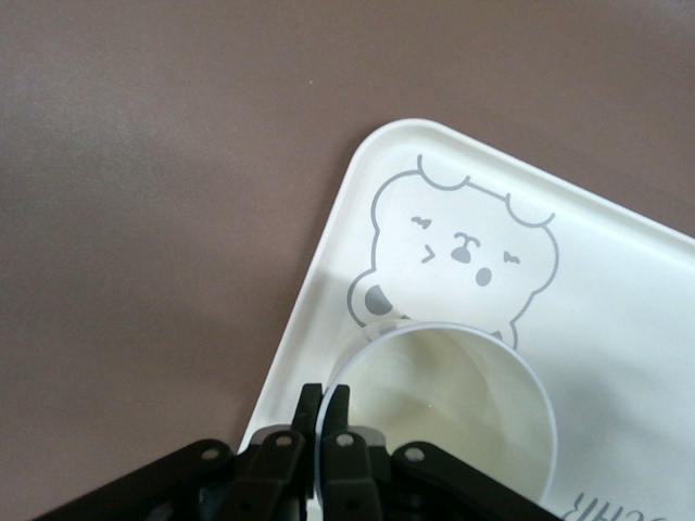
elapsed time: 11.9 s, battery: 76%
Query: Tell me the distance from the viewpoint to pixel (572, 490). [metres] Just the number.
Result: 0.23
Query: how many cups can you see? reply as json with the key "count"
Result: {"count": 1}
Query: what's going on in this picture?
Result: a black gripper is at the rim of a white cup, which sits over a white tray with a cartoon animal drawn on it, on a brown surface.
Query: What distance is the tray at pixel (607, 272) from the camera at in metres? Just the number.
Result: 0.22
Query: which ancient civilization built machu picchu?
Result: the inca
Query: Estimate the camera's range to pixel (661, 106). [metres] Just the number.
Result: 0.22
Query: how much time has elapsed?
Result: 11.9 s
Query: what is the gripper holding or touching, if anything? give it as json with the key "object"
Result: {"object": "white cup"}
